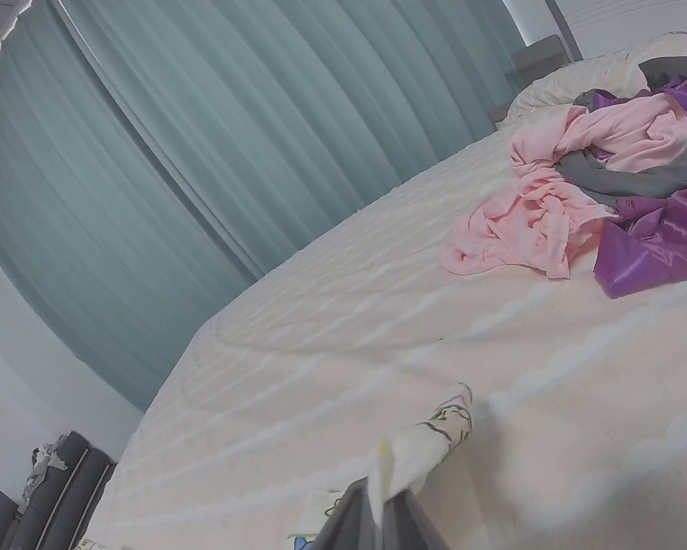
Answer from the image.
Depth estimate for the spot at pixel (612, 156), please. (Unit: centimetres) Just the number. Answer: 21.3
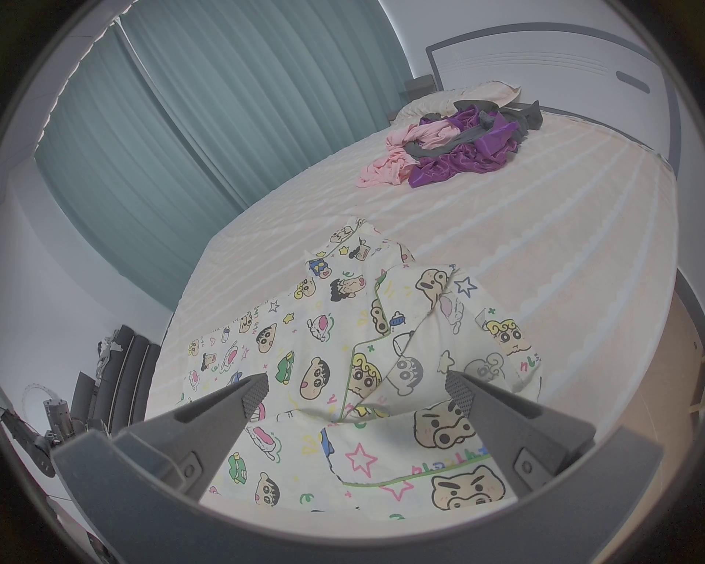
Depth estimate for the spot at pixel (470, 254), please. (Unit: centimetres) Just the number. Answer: 23.3
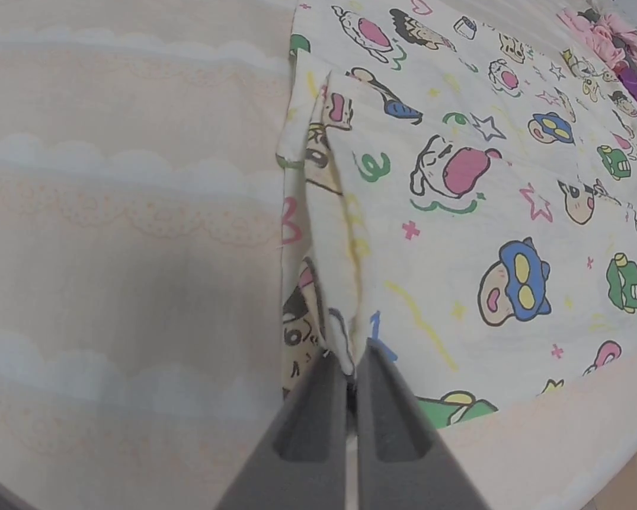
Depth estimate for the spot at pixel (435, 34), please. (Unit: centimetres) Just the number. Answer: 20.5
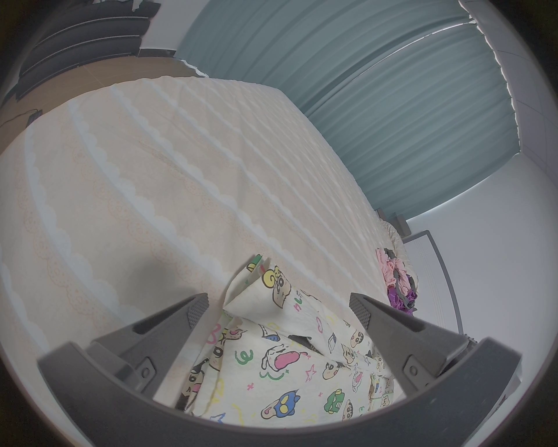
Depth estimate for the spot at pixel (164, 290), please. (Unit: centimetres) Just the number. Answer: 10.0
